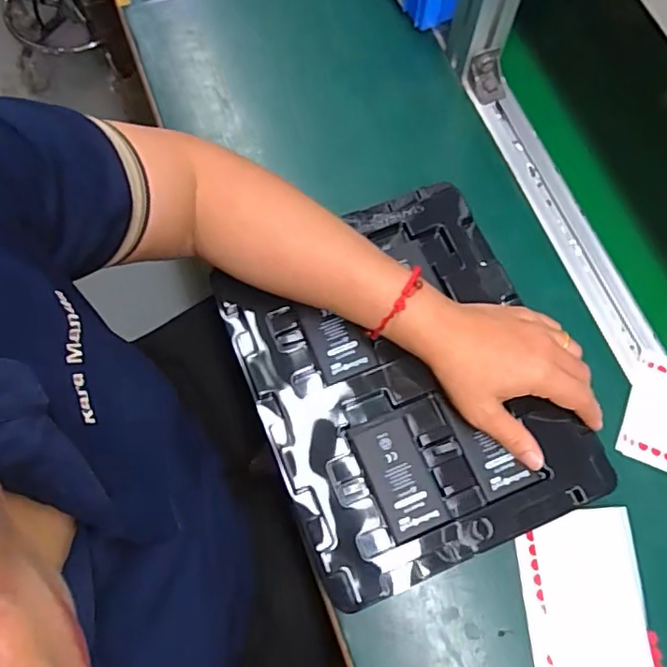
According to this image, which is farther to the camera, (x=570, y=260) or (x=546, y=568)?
(x=570, y=260)

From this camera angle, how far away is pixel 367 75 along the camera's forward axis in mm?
592

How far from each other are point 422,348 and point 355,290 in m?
0.063

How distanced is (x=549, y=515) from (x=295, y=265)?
0.253 metres

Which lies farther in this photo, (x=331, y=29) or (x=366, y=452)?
(x=331, y=29)

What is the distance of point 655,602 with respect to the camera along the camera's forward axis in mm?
434

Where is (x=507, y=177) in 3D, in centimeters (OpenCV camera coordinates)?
(16.7, -15.0, 55.5)

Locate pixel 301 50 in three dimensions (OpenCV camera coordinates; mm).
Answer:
(-34, -296, 603)

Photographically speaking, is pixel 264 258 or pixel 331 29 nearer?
pixel 264 258

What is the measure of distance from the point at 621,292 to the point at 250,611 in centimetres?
43.4

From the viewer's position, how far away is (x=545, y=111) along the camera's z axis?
75.9cm

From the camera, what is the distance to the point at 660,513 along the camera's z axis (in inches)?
17.89

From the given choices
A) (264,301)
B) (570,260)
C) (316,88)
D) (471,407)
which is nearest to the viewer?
(471,407)

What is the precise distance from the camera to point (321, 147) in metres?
0.565

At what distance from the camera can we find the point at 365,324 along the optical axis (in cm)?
41.9

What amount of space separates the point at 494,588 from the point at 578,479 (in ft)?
0.353

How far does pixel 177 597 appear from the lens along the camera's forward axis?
12.26 inches

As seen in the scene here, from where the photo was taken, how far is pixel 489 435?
0.417m

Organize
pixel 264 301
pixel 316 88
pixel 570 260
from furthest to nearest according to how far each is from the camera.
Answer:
pixel 316 88 → pixel 570 260 → pixel 264 301

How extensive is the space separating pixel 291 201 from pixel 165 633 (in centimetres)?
27.8

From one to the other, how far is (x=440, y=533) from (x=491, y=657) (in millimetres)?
107

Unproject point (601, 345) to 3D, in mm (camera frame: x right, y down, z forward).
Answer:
(235, 10, 506)

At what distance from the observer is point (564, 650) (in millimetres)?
419
